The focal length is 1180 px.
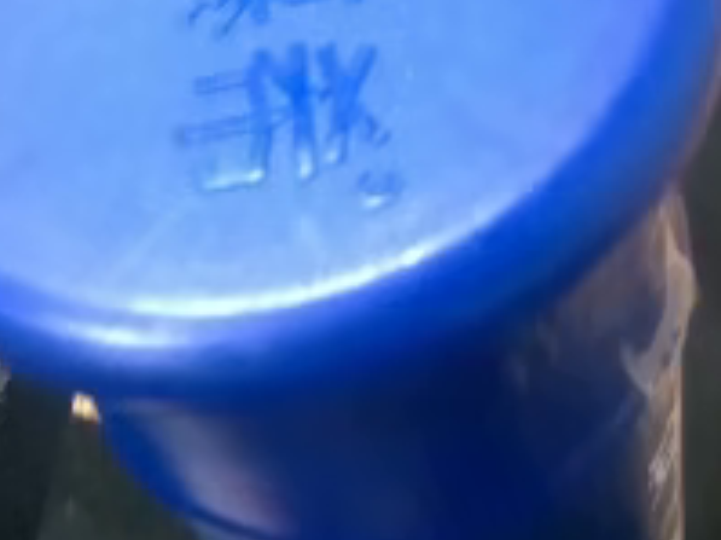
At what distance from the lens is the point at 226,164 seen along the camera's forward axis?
0.061 metres

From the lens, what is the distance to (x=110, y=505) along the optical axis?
9.63 inches

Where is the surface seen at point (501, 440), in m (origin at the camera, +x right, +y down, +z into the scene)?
(0.009, 0.010, 0.071)

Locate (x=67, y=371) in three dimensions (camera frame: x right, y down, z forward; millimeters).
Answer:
(-15, 5, 61)

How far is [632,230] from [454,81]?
0.012 metres

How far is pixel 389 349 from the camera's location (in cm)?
5.7

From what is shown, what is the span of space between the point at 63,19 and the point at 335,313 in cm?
2.6

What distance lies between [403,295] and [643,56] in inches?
0.67

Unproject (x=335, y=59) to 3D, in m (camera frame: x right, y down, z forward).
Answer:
(-0.001, -0.011, 0.062)

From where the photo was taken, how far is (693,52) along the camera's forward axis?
6.0 cm

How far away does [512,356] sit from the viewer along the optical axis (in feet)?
0.207

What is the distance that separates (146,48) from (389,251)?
0.064 ft

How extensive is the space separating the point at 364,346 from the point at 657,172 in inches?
0.67

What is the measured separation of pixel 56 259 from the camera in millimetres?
61

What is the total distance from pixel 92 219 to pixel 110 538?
19.2cm

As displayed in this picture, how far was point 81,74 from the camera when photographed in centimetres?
6.6

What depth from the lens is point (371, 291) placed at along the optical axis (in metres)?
0.056

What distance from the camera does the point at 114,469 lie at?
0.817 feet
